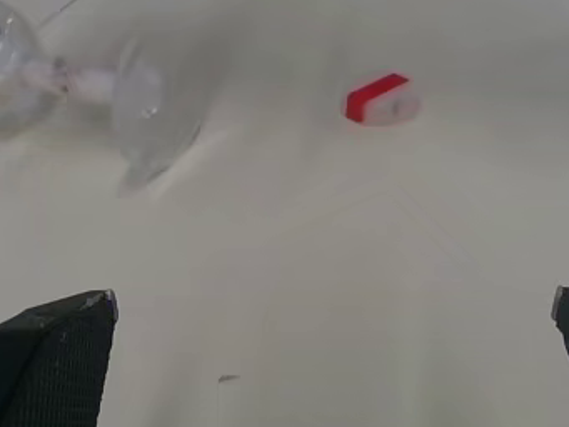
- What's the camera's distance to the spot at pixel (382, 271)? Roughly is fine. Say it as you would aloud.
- Two hundred forty-seven millimetres
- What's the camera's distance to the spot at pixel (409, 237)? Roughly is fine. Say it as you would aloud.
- Two hundred sixty-two millimetres
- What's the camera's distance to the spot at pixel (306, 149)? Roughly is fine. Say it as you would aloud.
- Three hundred twenty millimetres
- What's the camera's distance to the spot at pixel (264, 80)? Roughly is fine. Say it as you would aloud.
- Three hundred eighty-two millimetres
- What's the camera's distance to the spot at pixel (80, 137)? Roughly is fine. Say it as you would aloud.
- Three hundred forty-two millimetres
